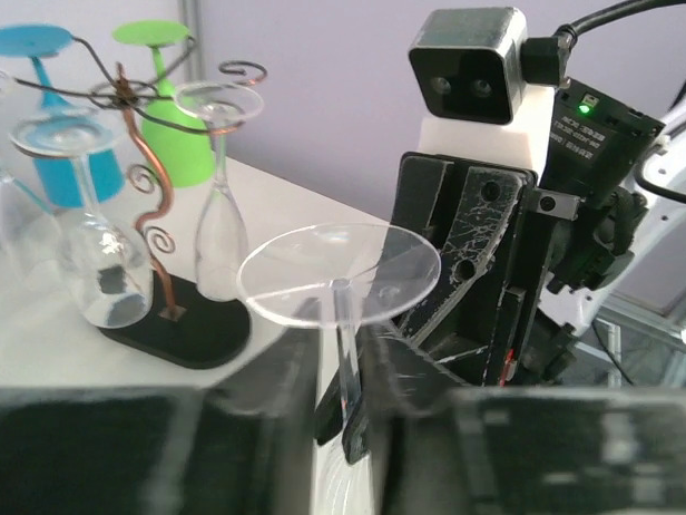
The point at (358, 69) — depth? A rough figure will do. Maybe 30in.
What's the camera depth reading for the point at (255, 100)? A rough figure will do. 14in, roughly.
What distance separates the point at (397, 198) from the camera? A rough figure will do. I'd say 8in.
the depth at the point at (611, 39)? A rough figure will do. I'd say 24in.
Camera-to-point at (223, 349) range? A rough figure will do. That's 22in.
